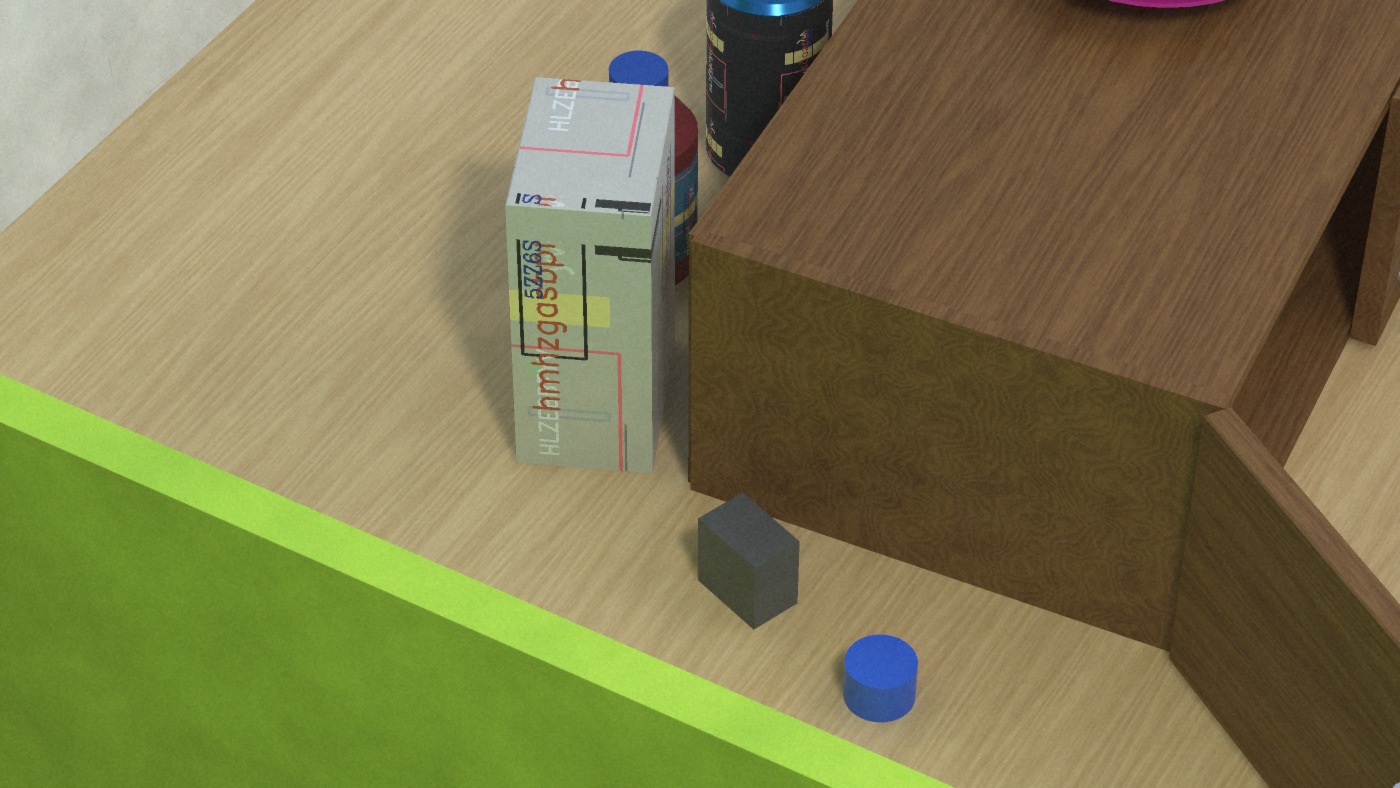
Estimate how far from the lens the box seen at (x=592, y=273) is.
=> From where the picture was taken, the box seen at (x=592, y=273) is about 1.68 metres away.
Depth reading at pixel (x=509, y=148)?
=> The camera depth at pixel (x=509, y=148) is 1.95 metres.
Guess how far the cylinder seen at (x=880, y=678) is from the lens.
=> Looking through the camera, the cylinder seen at (x=880, y=678) is about 1.64 metres away.
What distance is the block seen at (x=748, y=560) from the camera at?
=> Measured from the camera, the block seen at (x=748, y=560) is 1.67 metres away.
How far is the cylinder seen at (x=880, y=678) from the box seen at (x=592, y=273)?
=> The cylinder seen at (x=880, y=678) and the box seen at (x=592, y=273) are 0.23 metres apart.
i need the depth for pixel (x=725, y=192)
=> The camera is separated from pixel (x=725, y=192) by 1.67 metres.
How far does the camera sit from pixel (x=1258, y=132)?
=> Pixel (x=1258, y=132) has a depth from the camera of 1.71 metres.
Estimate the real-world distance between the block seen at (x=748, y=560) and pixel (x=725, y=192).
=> Measured in 3D, the distance from the block seen at (x=748, y=560) to pixel (x=725, y=192) is 0.17 metres.
